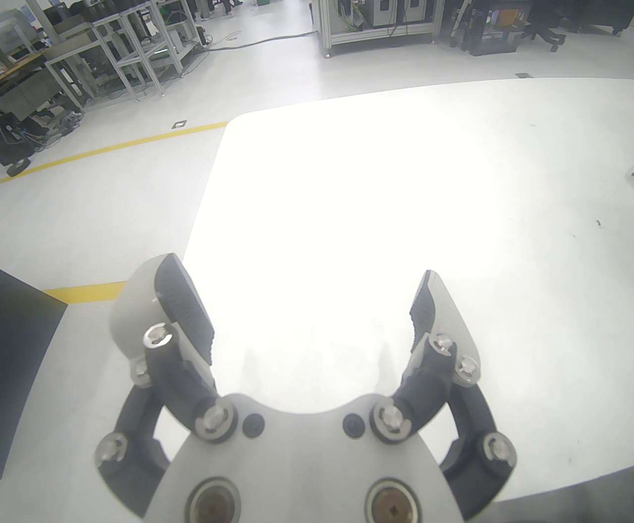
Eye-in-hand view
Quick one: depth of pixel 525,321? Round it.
20 centimeters.
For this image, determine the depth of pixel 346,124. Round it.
43 centimeters.
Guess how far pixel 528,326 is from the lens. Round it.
20 centimeters.
